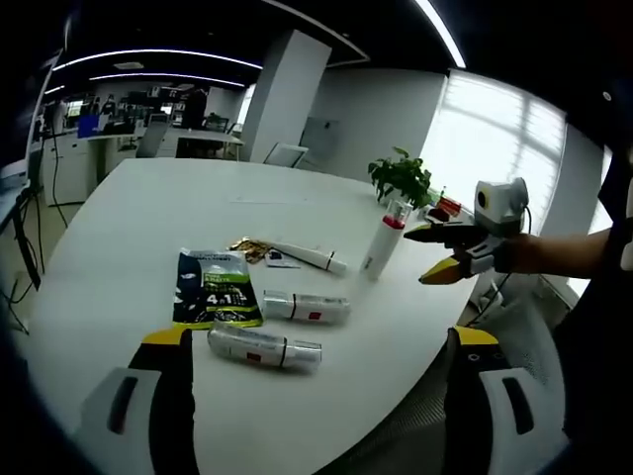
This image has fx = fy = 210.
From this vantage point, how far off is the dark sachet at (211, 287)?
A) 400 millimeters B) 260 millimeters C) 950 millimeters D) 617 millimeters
B) 260 millimeters
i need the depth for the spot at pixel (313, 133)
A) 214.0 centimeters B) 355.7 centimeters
B) 355.7 centimeters
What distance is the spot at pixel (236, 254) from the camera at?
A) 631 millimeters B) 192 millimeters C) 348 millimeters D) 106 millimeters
C) 348 millimeters
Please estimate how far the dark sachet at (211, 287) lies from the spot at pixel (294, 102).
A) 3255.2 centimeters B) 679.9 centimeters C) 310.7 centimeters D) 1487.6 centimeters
C) 310.7 centimeters
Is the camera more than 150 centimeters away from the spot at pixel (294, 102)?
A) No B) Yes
B) Yes
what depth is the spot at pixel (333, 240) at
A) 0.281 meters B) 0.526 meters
B) 0.526 meters
